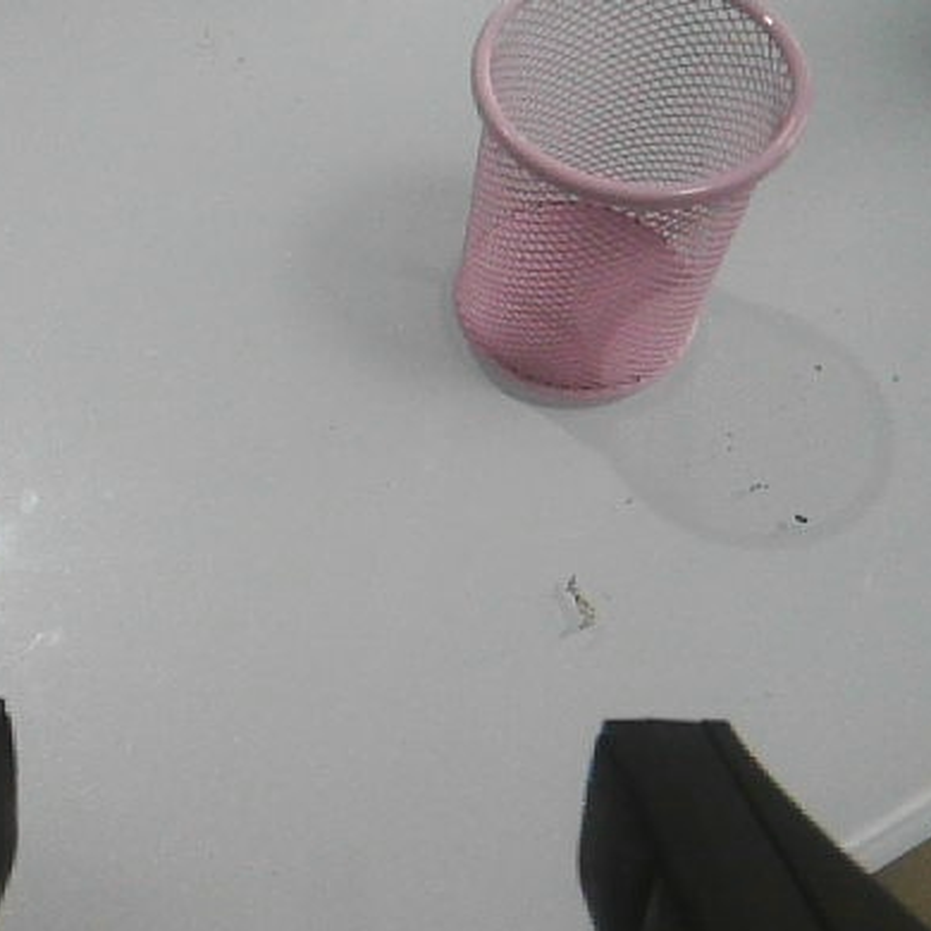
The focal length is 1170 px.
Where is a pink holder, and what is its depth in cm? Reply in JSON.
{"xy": [636, 118], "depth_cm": 36.0}
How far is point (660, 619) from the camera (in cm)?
34.8
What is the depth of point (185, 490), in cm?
37.2
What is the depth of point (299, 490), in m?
0.371
